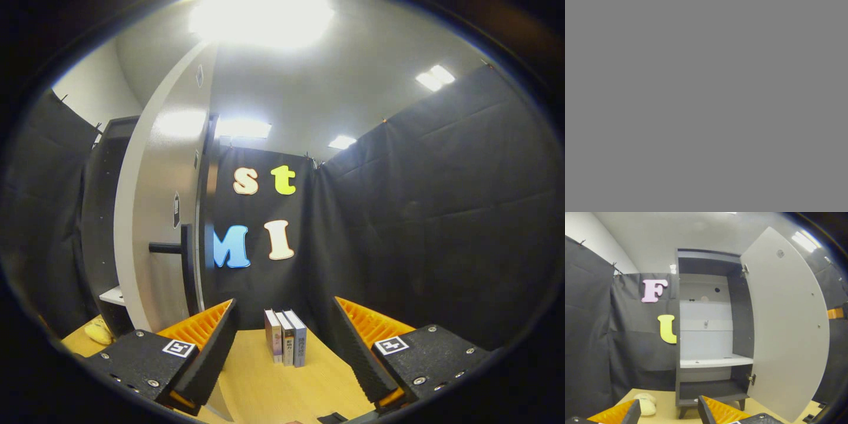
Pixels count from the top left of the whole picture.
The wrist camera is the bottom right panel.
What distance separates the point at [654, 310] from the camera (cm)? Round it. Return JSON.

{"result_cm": 133}

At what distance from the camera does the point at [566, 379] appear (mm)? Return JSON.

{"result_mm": 395}

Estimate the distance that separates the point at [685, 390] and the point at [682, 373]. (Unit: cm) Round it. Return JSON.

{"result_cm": 16}

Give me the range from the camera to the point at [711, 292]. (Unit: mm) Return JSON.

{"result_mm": 867}

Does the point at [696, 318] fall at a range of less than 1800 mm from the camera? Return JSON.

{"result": true}

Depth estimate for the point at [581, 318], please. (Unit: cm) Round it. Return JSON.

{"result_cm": 76}

